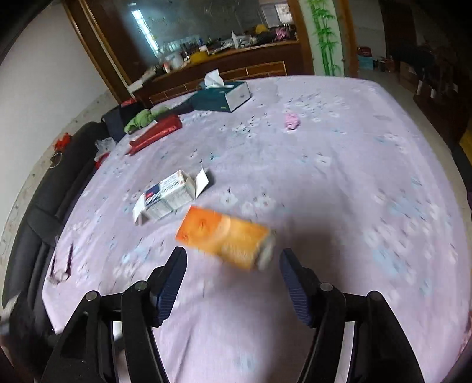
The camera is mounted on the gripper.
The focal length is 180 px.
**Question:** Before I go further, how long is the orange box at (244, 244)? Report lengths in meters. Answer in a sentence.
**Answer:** The actual length of the orange box at (244, 244) is close to 0.108 meters.

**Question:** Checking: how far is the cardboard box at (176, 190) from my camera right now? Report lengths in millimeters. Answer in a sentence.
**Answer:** The range from the camera to the cardboard box at (176, 190) is 236 millimeters.

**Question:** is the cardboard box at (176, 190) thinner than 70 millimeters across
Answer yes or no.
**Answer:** Yes.

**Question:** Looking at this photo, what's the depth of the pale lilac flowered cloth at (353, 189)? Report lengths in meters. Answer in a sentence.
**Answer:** In camera coordinates, the pale lilac flowered cloth at (353, 189) has a depth of 0.187 meters.

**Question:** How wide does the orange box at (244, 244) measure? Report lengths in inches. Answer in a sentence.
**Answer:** The orange box at (244, 244) measures 1.7 inches across.

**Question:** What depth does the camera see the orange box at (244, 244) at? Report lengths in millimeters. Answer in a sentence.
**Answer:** The orange box at (244, 244) sits 170 millimeters from the camera.

